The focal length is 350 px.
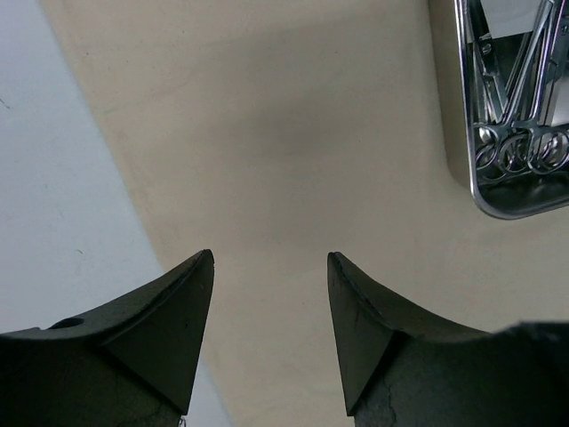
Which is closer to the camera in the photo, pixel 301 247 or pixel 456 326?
pixel 456 326

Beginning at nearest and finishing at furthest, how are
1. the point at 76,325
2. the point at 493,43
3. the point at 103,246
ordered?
the point at 76,325, the point at 493,43, the point at 103,246

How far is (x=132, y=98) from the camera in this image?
8.63 inches

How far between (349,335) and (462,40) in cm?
20.0

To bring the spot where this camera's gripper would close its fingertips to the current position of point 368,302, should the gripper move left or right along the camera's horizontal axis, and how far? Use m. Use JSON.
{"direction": "right", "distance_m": 0.027}

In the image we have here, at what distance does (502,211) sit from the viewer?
0.22 metres

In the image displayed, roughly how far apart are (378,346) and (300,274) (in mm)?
199

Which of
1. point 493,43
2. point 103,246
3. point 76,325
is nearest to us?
point 76,325

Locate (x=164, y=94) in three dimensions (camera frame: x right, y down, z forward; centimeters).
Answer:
(-7.4, -7.7, 21.8)

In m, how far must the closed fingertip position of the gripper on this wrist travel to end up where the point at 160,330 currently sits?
0.07

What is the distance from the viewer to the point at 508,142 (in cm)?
22.6

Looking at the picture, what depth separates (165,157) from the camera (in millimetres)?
235

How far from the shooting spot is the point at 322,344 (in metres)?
0.30

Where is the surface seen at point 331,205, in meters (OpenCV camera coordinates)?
(0.035, -0.008, 0.250)

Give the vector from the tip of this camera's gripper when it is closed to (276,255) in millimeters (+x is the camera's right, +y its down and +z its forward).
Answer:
(1, 12, 115)

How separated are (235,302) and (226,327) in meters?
0.03

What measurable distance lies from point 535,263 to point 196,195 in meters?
0.27

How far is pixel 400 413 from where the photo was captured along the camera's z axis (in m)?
0.07

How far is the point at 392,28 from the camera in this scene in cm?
20.8

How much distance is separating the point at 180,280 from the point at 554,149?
9.92 inches

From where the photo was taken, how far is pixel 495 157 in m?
0.23

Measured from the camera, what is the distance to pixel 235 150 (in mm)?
233

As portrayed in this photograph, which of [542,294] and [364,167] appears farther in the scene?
[542,294]

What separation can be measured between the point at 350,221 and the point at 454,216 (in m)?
0.08

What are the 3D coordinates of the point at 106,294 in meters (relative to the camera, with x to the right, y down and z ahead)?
(-0.141, 0.061, 0.278)

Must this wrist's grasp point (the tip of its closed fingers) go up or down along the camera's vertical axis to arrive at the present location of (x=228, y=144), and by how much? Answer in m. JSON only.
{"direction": "up", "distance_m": 0.065}

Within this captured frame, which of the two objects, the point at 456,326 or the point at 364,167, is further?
the point at 364,167
